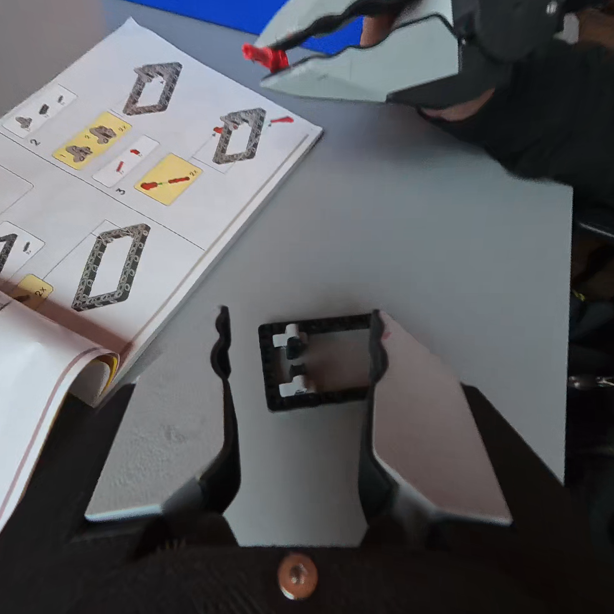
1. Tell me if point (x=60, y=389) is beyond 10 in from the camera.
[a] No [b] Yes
[a] No
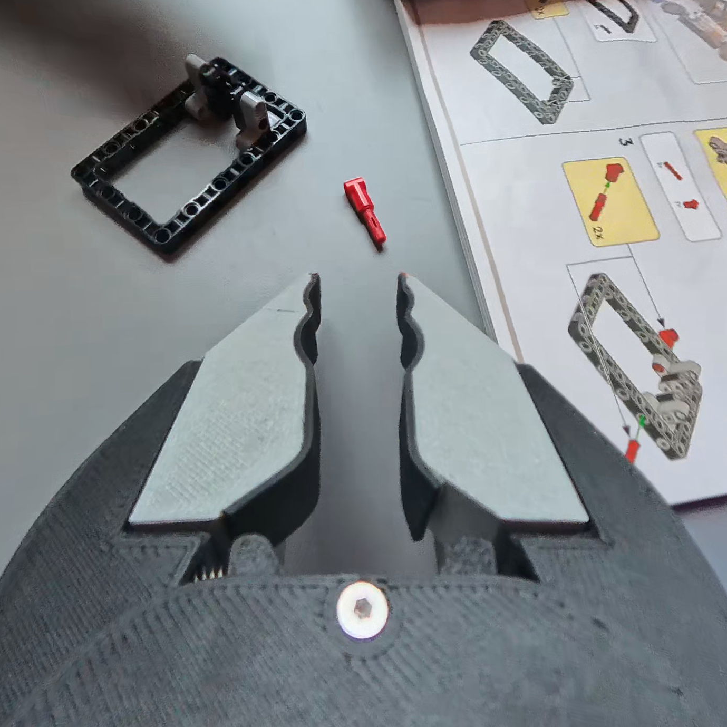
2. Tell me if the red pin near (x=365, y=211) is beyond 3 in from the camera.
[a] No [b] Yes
[b] Yes
